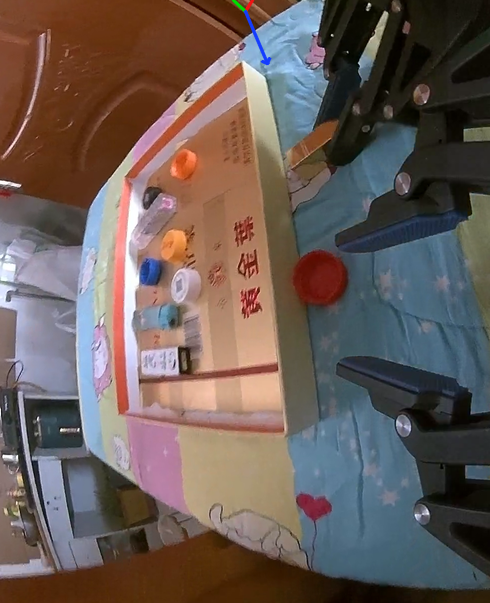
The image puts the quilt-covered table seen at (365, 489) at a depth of 13.7cm.
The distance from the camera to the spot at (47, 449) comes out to 124.8cm.
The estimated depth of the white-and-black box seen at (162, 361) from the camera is 26.9cm.
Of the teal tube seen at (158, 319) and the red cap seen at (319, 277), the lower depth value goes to the red cap.
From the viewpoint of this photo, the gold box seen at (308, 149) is 17.3cm away.
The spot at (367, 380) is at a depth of 9.4cm.
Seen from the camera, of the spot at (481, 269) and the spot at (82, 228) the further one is the spot at (82, 228).
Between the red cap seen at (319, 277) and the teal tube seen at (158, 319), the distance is 16.6cm.
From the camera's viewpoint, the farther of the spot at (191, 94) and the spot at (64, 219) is the spot at (64, 219).
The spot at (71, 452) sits 132.9cm from the camera.
